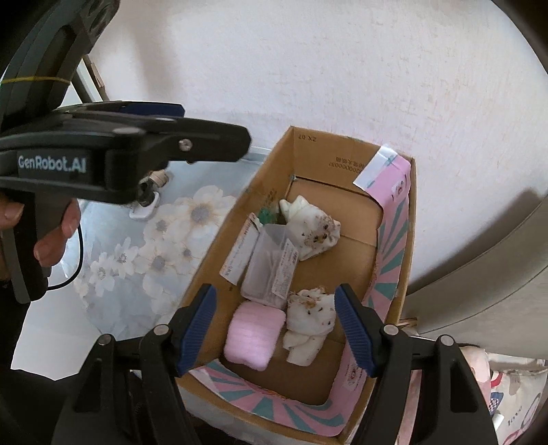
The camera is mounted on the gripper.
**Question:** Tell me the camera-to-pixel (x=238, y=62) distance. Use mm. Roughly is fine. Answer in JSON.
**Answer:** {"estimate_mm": 217}

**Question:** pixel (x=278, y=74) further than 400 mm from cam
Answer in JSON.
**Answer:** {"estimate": false}

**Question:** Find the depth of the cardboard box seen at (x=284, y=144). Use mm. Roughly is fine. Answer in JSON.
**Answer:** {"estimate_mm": 253}

